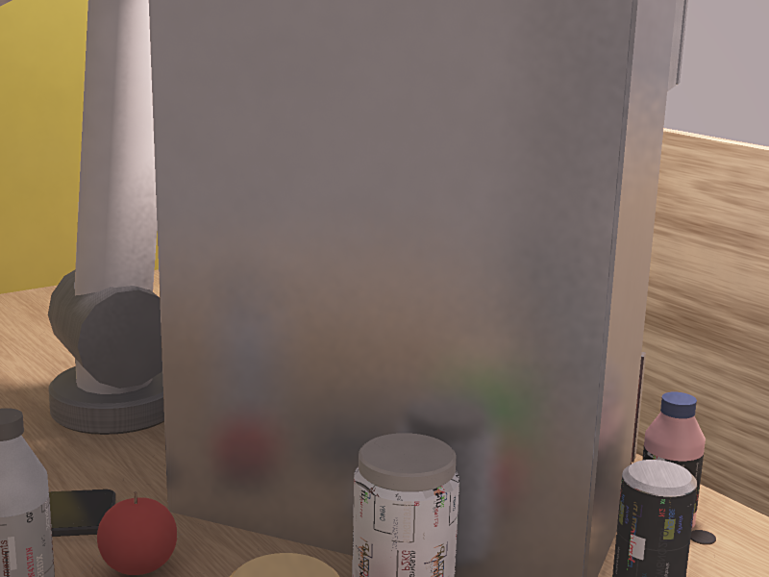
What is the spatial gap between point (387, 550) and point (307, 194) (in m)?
0.278

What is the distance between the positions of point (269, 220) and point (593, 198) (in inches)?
10.29

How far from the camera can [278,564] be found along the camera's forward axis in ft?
2.345

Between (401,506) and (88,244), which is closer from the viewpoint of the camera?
(401,506)

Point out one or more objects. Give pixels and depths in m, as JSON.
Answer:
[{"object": "jar", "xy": [405, 508], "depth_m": 0.803}]

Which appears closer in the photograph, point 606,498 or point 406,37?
point 406,37

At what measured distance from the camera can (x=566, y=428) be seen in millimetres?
831

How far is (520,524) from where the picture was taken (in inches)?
34.14

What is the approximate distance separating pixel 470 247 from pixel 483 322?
5.9 centimetres

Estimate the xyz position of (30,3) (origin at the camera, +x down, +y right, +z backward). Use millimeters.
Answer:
(-395, -491, -1528)

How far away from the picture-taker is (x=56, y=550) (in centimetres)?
93.4

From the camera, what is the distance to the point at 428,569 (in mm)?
822

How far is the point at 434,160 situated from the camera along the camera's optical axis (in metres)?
0.814

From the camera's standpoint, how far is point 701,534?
98.2cm

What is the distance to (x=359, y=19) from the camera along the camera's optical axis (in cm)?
80.8

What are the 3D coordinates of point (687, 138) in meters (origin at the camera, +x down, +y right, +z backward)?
(-0.187, 0.379, -1.379)

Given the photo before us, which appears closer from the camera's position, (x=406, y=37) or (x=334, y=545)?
(x=406, y=37)

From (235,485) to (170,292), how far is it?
0.178m
